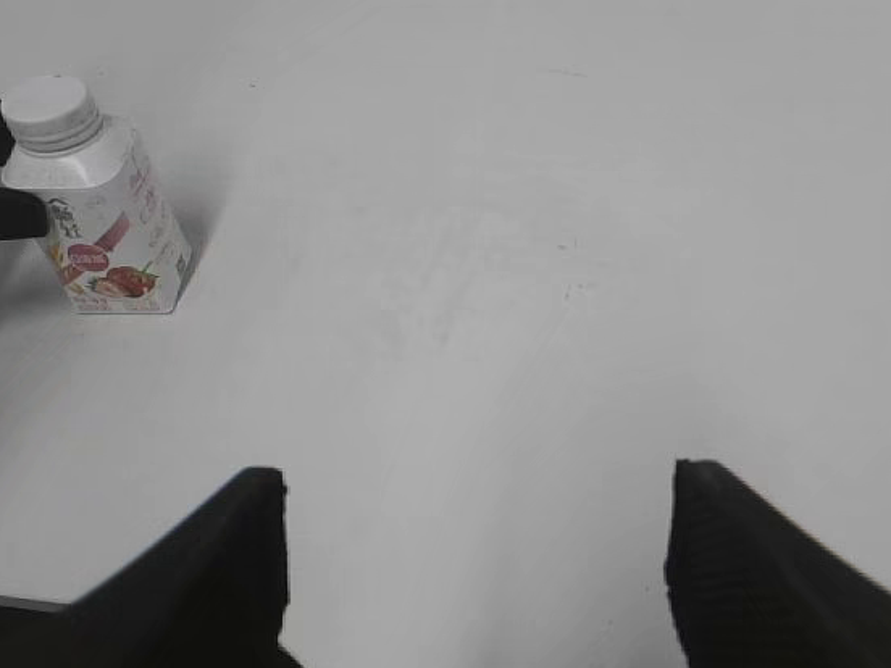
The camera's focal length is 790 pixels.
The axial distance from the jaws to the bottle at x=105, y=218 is 29 cm.
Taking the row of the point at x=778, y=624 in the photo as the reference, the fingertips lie above it.
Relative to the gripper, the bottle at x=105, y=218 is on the left.
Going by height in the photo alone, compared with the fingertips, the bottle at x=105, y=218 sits higher.
